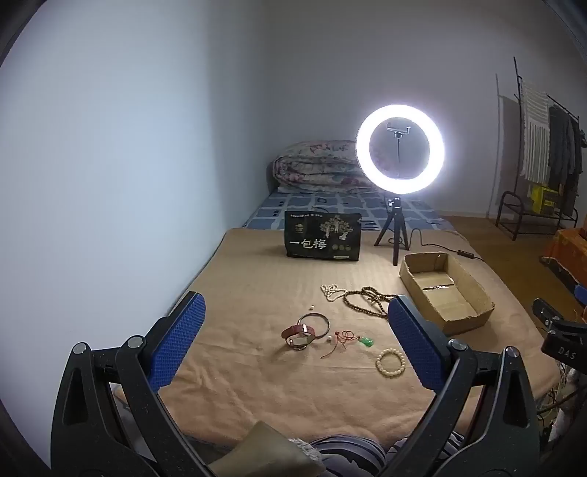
[request] If a lid made to fit the black snack bag at pixel (325, 236) were put over the red-strapped watch, would it be too small? Format: JSON
[reply] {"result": "no"}
[request] Which of the black snack bag at pixel (325, 236) or the red-strapped watch would throw a shadow covering less area if both stood equally far from a single light? Format: JSON
[reply] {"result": "the red-strapped watch"}
